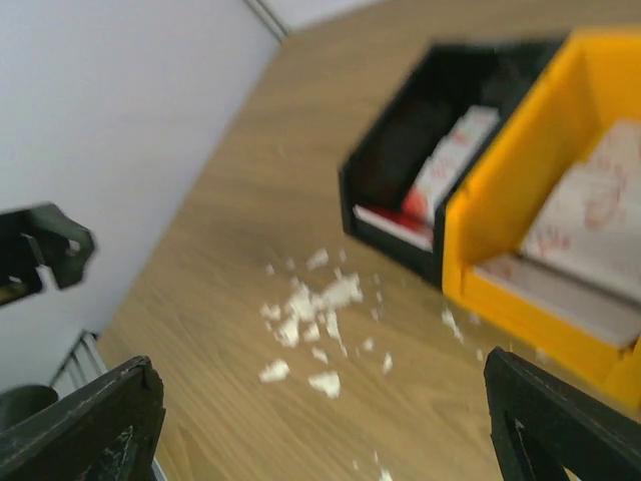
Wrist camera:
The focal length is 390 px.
If this photo were printed on thin paper and viewed from the front, which side would the black holder at (457, 77) be on, right or left?
=> right
Suppose the orange bin at (588, 87) and a cup placed at the exact middle of the image trade positions. Which way does the orange bin at (588, 87) travel, right or left?
=> left
Which side edge of the image is the orange bin at (588, 87) not close to, right or left?
=> left
